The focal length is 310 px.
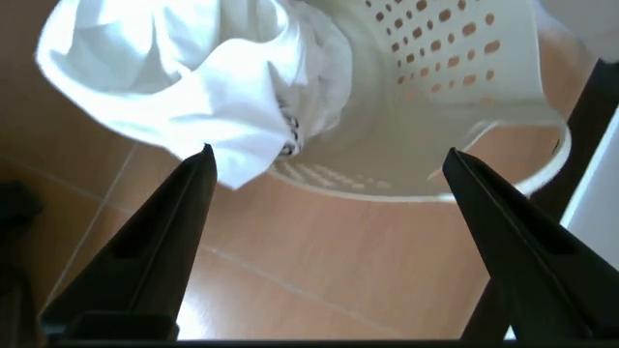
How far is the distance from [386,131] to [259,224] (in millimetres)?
306

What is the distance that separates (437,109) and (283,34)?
0.286 metres

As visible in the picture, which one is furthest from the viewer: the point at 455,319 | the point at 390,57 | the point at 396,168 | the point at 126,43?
the point at 455,319

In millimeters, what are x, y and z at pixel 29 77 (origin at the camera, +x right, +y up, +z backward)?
(-495, 173, -552)

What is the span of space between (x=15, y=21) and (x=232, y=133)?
0.551m

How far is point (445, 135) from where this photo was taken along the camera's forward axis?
0.422 metres

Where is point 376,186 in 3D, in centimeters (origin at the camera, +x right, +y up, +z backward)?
(7.9, -1.3, -37.1)

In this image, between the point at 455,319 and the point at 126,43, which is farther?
the point at 455,319

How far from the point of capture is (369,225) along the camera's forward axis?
26.94 inches

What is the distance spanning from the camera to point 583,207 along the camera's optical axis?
0.646m

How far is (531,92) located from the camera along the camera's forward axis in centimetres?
35.1

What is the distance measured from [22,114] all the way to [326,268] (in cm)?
63.5

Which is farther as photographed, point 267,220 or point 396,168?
point 267,220

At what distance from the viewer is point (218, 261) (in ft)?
2.054

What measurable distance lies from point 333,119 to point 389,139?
0.149m

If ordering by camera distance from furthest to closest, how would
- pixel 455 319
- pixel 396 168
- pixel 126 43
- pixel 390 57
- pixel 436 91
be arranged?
pixel 455 319
pixel 390 57
pixel 436 91
pixel 396 168
pixel 126 43

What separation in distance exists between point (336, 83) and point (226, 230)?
364 millimetres

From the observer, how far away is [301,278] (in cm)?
66.1

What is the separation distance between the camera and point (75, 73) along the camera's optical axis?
0.274 m

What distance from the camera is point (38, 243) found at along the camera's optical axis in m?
0.567

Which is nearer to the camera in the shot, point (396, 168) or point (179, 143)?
point (179, 143)

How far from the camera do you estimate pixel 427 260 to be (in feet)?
2.343

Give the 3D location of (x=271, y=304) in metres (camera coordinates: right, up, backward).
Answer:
(-0.078, -0.267, -0.650)
